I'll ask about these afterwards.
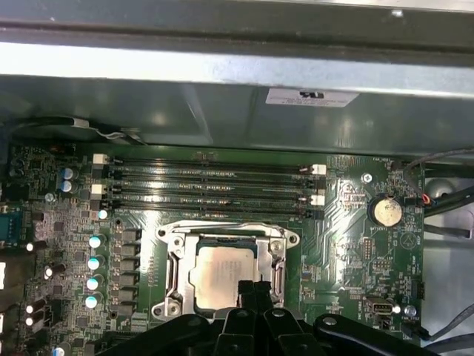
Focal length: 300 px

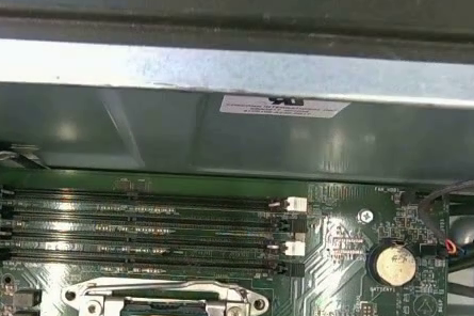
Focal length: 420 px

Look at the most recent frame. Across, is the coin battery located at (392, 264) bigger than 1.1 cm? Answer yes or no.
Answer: yes
